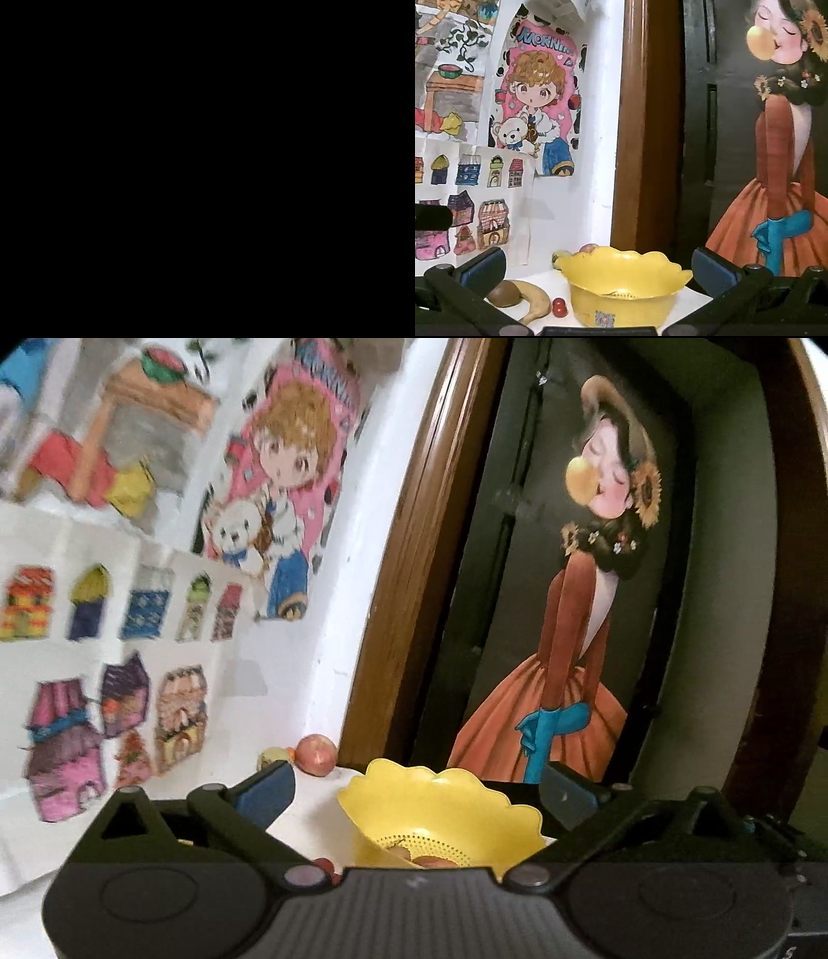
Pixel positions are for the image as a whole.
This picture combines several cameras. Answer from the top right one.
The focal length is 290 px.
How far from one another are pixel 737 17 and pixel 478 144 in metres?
0.940

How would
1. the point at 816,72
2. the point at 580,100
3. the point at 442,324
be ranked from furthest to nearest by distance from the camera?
1. the point at 816,72
2. the point at 580,100
3. the point at 442,324

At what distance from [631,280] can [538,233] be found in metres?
0.251

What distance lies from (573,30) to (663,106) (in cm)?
32.9

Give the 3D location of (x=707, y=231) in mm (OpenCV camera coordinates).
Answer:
(282, 203, 896)

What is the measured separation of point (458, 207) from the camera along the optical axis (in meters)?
0.475

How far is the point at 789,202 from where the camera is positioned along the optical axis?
872mm

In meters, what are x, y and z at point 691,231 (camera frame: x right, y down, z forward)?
(0.229, 0.202, 0.900)

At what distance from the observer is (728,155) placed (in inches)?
35.03

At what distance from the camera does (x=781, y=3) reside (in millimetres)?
868

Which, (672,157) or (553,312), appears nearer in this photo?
(553,312)

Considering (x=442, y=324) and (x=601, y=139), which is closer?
(x=442, y=324)

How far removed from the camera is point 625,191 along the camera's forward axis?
74.6 centimetres

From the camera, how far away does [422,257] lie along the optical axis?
40.9 centimetres

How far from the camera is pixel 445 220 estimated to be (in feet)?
0.587

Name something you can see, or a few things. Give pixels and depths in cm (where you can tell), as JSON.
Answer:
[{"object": "yellow scalloped strainer bowl", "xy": [621, 294]}, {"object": "brown round fruit", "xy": [504, 294], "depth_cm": 44.4}, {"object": "banana", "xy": [534, 298], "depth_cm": 46.2}, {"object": "white wall", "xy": [557, 215], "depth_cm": 69.8}]

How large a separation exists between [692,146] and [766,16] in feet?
1.963

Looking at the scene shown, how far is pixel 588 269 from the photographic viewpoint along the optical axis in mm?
522
